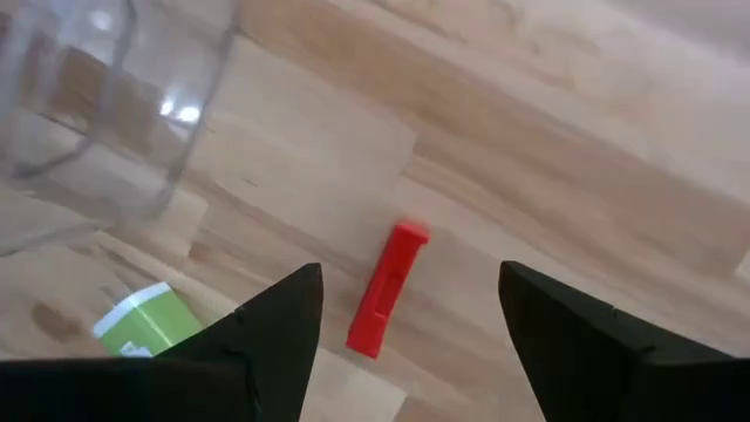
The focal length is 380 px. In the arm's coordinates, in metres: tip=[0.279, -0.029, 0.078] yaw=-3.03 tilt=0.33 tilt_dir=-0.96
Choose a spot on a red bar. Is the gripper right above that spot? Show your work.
Red bar: pixel (387, 288)
Where the gripper would land: (431, 235)
Gap right in the image ~ -0.017 m
Gap up in the image ~ -0.019 m
Image right, in the arm's axes = (cos(yaw), sin(yaw)) = (cos(-3.03), sin(-3.03)) = (-0.994, -0.111)
Image up, in the arm's axes = (-sin(yaw), cos(yaw)) = (0.111, -0.994)
Move = gap right * image right + gap up * image up = -0.017 * (-0.994, -0.111) + (-0.019) * (0.111, -0.994) = (0.015, 0.021) m
New position = tip + move = (0.279, -0.029) + (0.015, 0.021) = (0.294, -0.008) m
Distance to move = sqrt(0.015**2 + 0.021**2) = 0.026 m
Lined up (within 0.02 m)? 0.026 >= 0.02, so no
